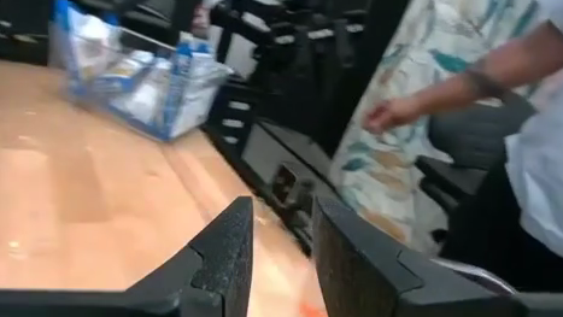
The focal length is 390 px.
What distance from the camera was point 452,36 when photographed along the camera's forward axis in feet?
6.655

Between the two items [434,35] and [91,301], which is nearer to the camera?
[91,301]

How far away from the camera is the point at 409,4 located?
220.0 cm

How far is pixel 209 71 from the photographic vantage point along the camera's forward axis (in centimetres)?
54.5

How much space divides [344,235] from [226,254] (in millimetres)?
25

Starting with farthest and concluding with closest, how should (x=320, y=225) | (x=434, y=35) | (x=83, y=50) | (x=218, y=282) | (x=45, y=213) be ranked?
(x=434, y=35) → (x=83, y=50) → (x=45, y=213) → (x=320, y=225) → (x=218, y=282)

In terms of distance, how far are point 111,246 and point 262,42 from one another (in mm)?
634

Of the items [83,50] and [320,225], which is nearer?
[320,225]

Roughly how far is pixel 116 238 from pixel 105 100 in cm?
28.1

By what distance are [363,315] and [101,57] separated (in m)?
0.550

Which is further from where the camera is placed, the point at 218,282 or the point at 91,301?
the point at 218,282

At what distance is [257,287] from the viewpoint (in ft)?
1.154

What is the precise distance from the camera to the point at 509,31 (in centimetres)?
187.2

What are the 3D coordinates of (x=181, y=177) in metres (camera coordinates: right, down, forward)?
(-0.123, 0.023, 0.468)

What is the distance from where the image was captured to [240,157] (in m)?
0.581

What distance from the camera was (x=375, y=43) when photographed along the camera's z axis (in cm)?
239.4

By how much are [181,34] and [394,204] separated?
5.754ft

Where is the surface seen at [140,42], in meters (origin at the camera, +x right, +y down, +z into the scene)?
(-0.219, -0.180, 0.580)

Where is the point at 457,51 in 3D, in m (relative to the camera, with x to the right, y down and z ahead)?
(0.876, -0.540, 2.017)

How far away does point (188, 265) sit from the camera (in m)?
0.065

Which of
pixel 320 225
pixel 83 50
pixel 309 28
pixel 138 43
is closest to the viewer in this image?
pixel 320 225

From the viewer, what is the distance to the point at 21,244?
287mm

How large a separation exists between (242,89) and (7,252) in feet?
2.119
